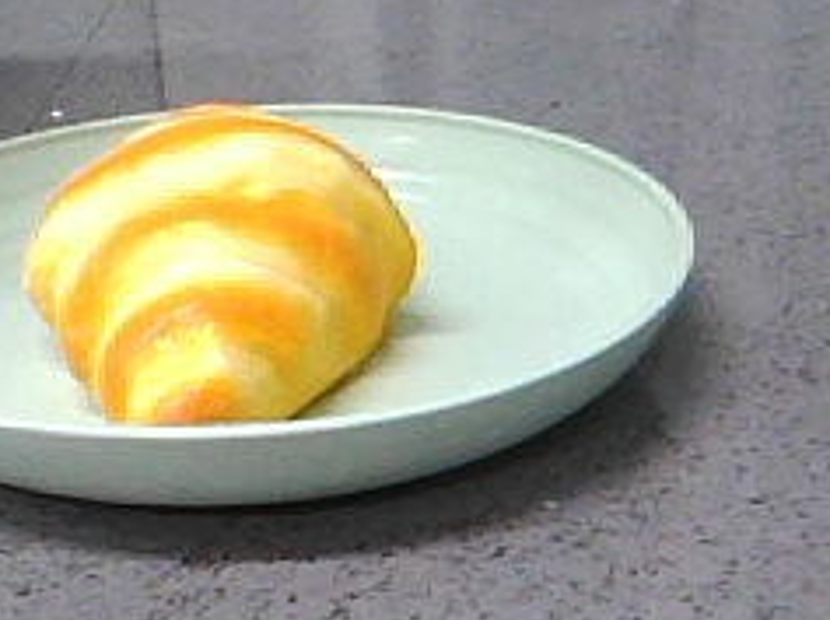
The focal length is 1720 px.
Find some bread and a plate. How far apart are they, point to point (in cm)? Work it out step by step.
Bread: at (218, 260), depth ≈ 33.8 cm
Plate: at (558, 299), depth ≈ 39.3 cm
Difference in the image plane ≈ 7.5 cm
Depth difference = 39.3 - 33.8 = 5.5 cm
Total distance = √(difference in the image plane² + depth difference²) = √(7.5² + 5.5²) = 9.3 cm
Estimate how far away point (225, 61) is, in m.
0.628
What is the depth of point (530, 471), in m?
0.334
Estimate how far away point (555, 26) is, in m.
0.647
